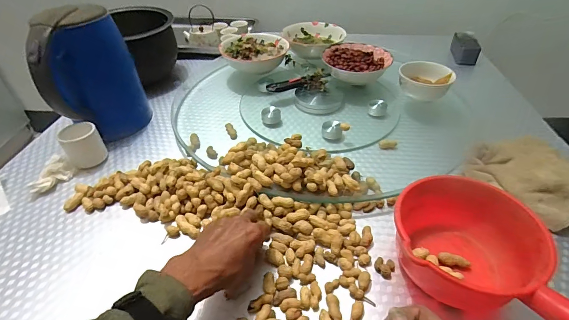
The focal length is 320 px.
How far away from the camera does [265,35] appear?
0.916 metres

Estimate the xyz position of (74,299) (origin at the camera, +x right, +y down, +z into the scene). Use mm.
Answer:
(-267, 177, 407)

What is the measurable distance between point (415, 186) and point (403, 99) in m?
0.390

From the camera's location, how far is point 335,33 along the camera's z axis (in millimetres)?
937

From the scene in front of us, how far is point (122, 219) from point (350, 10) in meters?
1.077

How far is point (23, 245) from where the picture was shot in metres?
0.480

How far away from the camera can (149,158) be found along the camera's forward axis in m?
0.641

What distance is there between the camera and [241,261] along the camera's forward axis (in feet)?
1.195

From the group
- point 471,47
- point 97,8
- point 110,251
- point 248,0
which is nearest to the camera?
point 110,251

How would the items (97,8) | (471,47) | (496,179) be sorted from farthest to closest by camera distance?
(471,47) > (97,8) > (496,179)

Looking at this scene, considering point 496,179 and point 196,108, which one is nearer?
point 496,179

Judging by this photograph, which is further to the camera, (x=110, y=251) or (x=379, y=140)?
(x=379, y=140)

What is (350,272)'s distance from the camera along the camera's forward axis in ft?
1.423

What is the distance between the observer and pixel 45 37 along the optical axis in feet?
1.730

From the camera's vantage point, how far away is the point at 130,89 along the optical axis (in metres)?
0.699

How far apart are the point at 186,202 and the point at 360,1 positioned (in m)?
1.046

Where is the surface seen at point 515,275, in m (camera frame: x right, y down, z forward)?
(0.302, 0.151, 0.418)

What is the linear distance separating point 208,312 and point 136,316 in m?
0.231

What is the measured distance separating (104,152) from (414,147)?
0.618 m

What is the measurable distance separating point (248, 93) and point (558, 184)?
2.100 feet

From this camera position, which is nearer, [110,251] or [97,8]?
[110,251]

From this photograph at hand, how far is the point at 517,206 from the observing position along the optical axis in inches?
16.30

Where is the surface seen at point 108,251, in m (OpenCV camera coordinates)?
(-0.258, 0.134, 0.469)
